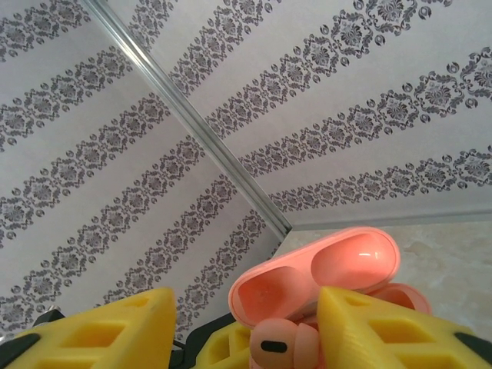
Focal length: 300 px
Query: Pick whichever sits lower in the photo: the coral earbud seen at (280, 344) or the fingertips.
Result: In the photo, the coral earbud seen at (280, 344) appears lower than the fingertips.
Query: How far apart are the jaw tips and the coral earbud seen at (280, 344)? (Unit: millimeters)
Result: 16 millimeters, roughly.
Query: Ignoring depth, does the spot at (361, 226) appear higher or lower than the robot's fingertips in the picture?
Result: In the picture, the spot at (361, 226) appears higher than the robot's fingertips.
